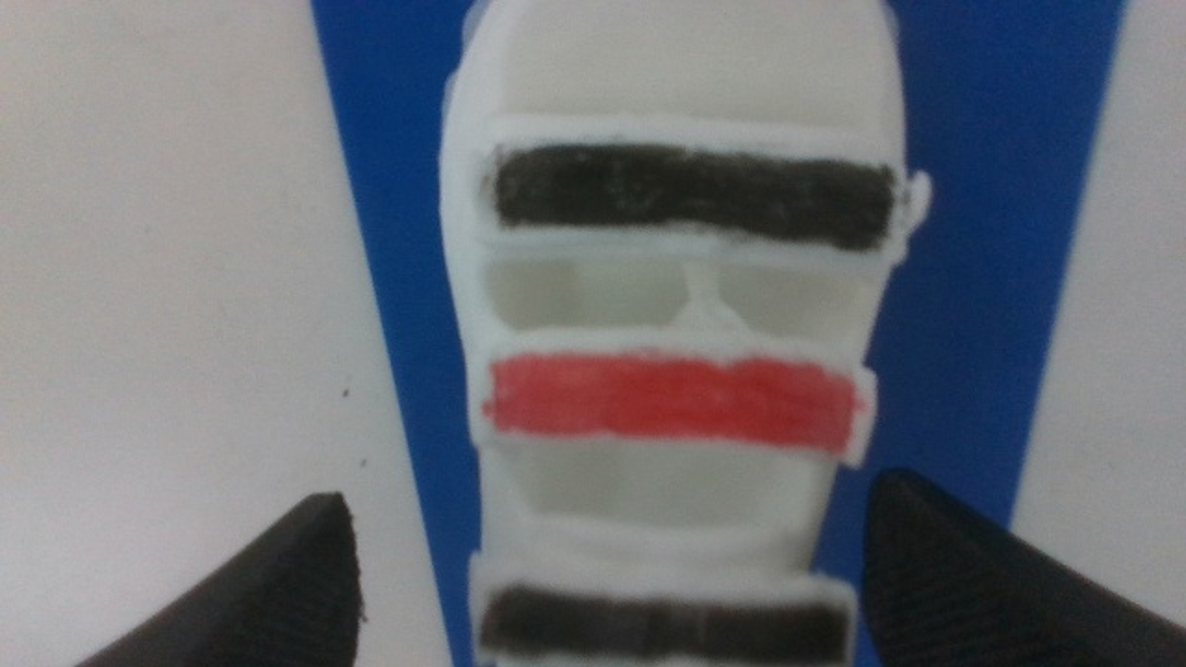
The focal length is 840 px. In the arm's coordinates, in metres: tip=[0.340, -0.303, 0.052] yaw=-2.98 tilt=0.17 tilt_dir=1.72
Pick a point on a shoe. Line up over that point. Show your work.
Shoe: pixel (677, 401)
Spot straight below the gripper: (623, 462)
Gap right in the image ≈ 0.005 m
Gap up in the image ≈ 0.037 m
Image right, in the arm's axes = (cos(yaw), sin(yaw)) = (cos(-2.98), sin(-2.98)) = (-0.987, -0.161)
Image up, in the arm's axes = (-sin(yaw), cos(yaw)) = (0.161, -0.987)
Move = gap right × image right + gap up × image up = 0.005 × (-0.987, -0.161) + 0.037 × (0.161, -0.987) = (0.001, -0.037) m
Target = tip + move = (0.340, -0.303) + (0.001, -0.037) = (0.341, -0.340) m
Distance to move = √(0.001² + (-0.037)²) = 0.037 m
Lined up already (within 0.02 m)? 0.037 ≥ 0.02, so no
